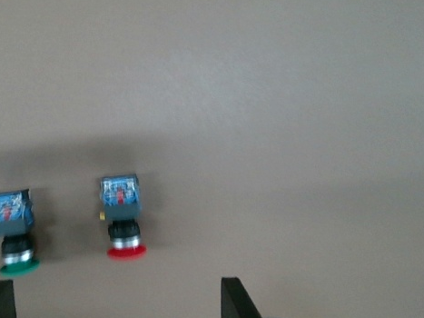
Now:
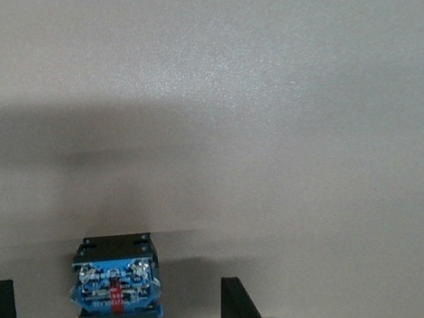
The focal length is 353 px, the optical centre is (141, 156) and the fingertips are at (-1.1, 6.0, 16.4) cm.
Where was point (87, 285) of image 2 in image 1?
[107, 191]
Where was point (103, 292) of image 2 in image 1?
[114, 194]
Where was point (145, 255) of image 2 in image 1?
[132, 178]
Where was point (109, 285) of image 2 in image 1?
[116, 191]
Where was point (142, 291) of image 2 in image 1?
[131, 193]
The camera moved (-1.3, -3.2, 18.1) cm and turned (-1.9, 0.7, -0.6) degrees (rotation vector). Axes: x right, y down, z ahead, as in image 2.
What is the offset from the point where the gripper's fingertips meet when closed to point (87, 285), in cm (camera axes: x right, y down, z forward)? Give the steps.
Match in image 1: (107, 191)
Lens distortion: small
Without the rotation = (107, 191) rotated by (1.9, -0.7, 0.6) degrees = (102, 179)
Shift in y = 179 - 285 = -106 px
Pixels from centre = 179 - 156 = 23 px
Depth = (focal length * move down - pixels from centre * move ahead) / shift = (353 * (-3.2) - 23 * 18.1) / (-106) = (-1129.6 - 416.3) / (-106) = -1545.9 / (-106) = 14.6 cm
Right of the camera = (x - centre x) * depth / focal length = (87 - 141) * 14.6 / 353 = -2.2 cm
Down from the camera = (y - centre y) * depth / focal length = (285 - 156) * 14.6 / 353 = 5.3 cm
From the fingertips = (right, down, depth) - fingertips = (-2.2, 5.3, 14.6) - (-1.1, 6.0, 16.4) = (-1.1, -0.7, -1.8) cm
Would the fingertips close on that exact spot? yes
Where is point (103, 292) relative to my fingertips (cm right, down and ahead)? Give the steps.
Match in image 1: (114, 194)
Lens distortion: small
Without the rotation = (114, 194) rotated by (1.9, -0.7, 0.6) degrees = (109, 182)
Shift in y = 182 - 292 = -110 px
Pixels from centre = 182 - 156 = 26 px
Depth = (focal length * move down - pixels from centre * move ahead) / shift = (353 * (-3.2) - 26 * 18.1) / (-110) = (-1129.6 - 470.6) / (-110) = -1600.2 / (-110) = 14.5 cm
Right of the camera = (x - centre x) * depth / focal length = (103 - 141) * 14.5 / 353 = -1.6 cm
Down from the camera = (y - centre y) * depth / focal length = (292 - 156) * 14.5 / 353 = 5.6 cm
From the fingertips = (right, down, depth) - fingertips = (-1.6, 5.6, 14.5) - (-1.1, 6.0, 16.4) = (-0.5, -0.4, -1.9) cm
Would the fingertips close on that exact spot? yes
